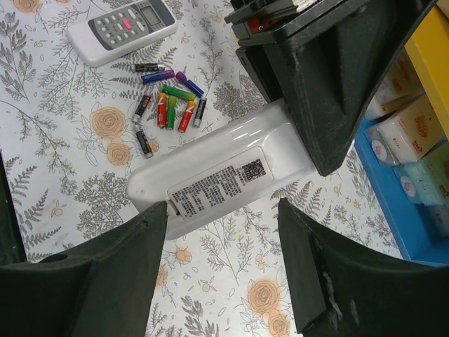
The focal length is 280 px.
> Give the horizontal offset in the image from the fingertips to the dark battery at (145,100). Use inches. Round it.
Left by 4 in.
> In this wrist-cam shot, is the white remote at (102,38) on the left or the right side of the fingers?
Left.
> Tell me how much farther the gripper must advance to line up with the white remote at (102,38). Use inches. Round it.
10 in.
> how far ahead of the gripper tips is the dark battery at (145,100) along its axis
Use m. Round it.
0.21 m.
